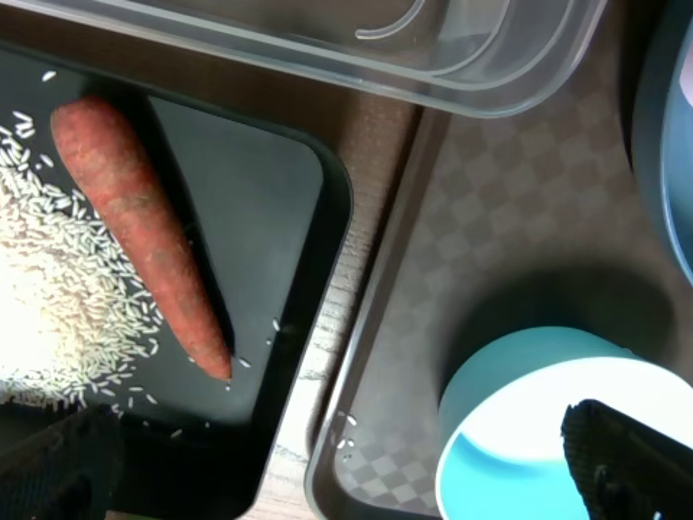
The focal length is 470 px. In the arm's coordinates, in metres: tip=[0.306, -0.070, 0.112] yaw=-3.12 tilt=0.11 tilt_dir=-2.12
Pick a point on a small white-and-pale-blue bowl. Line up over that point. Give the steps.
Small white-and-pale-blue bowl: at (549, 367)
Going straight down, the gripper lands at: (322, 248)
Error right in the picture ≈ 0.086 m
Error up in the picture ≈ -0.037 m
Picture right, in the arm's axes = (cos(yaw), sin(yaw)) = (cos(-3.12), sin(-3.12)) = (-1.000, -0.022)
Picture up, in the arm's axes = (-sin(yaw), cos(yaw)) = (0.022, -1.000)
Move = error right × picture right + error up × picture up = 0.086 × (-1.000, -0.022) + (-0.037) × (0.022, -1.000) = (-0.087, 0.035) m
New position = tip + move = (0.306, -0.070) + (-0.087, 0.035) = (0.219, -0.035) m
Distance to move = √((-0.087)² + 0.035²) = 0.094 m
Lined up before moving (within 0.02 m)? 0.094 ≥ 0.02, so no
